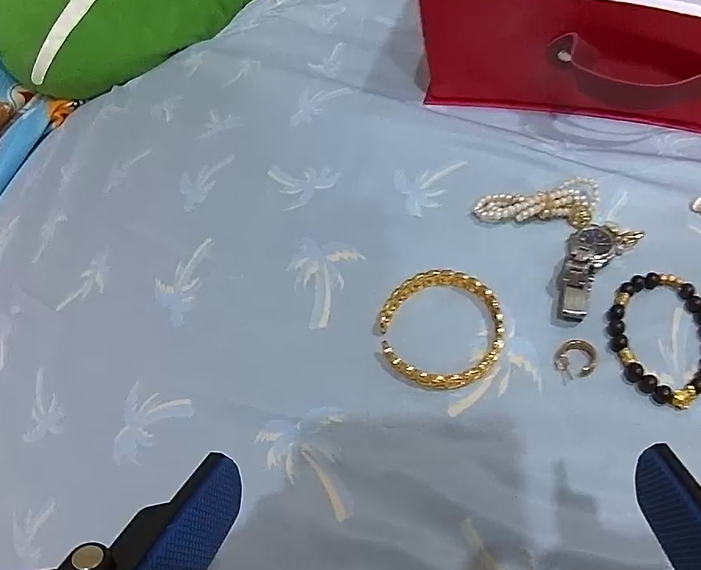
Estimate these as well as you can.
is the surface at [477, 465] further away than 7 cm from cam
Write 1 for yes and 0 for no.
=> 1
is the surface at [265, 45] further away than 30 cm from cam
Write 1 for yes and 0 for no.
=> 1
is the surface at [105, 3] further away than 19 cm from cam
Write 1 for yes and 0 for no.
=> 1
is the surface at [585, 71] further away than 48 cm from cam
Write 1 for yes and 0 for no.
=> 0
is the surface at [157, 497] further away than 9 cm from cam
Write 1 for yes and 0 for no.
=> 1
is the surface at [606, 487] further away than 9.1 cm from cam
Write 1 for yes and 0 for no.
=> 1
